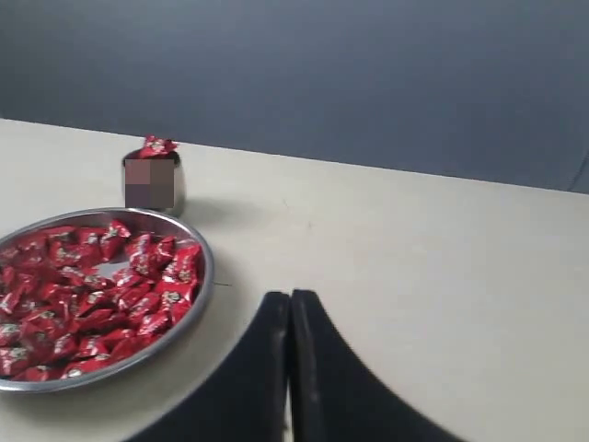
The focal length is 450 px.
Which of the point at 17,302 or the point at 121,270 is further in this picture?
the point at 121,270

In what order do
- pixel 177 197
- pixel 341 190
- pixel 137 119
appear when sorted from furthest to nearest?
pixel 137 119, pixel 341 190, pixel 177 197

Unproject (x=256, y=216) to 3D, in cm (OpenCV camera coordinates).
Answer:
(-4.7, 2.0, 57.6)

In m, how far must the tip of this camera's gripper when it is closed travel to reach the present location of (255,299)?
0.345

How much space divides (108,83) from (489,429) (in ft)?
3.098

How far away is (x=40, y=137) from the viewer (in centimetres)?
73.0

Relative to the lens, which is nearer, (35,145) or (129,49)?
(35,145)

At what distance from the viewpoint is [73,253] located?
0.475 meters

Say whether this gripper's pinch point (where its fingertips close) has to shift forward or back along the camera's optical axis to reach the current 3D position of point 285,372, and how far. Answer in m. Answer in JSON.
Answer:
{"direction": "back", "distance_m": 0.039}

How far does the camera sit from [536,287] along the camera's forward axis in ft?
1.615

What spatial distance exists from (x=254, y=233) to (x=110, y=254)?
0.529 ft

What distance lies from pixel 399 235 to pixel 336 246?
0.085m

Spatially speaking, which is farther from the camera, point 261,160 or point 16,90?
point 16,90

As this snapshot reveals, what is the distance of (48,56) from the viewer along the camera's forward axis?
38.72 inches

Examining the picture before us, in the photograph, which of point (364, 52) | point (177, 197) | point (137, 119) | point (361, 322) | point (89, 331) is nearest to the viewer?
point (89, 331)

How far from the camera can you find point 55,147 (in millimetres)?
703

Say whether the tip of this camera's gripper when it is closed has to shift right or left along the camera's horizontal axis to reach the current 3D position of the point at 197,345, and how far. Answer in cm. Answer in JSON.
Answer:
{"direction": "left", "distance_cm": 8.5}

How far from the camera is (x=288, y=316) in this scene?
0.099 meters

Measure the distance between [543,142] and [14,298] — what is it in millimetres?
908

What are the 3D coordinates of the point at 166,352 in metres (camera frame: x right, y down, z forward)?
(-0.110, 0.131, 0.397)

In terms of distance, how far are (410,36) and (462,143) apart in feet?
0.794

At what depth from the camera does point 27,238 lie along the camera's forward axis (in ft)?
1.553

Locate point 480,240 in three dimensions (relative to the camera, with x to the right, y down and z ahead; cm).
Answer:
(23.0, 4.9, 55.9)

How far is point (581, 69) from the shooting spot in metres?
0.815

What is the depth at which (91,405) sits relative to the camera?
35.4 centimetres

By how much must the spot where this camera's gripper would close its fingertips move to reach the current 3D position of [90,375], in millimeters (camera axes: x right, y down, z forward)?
(-147, 95, 213)

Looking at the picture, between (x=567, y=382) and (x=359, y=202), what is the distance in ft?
1.015
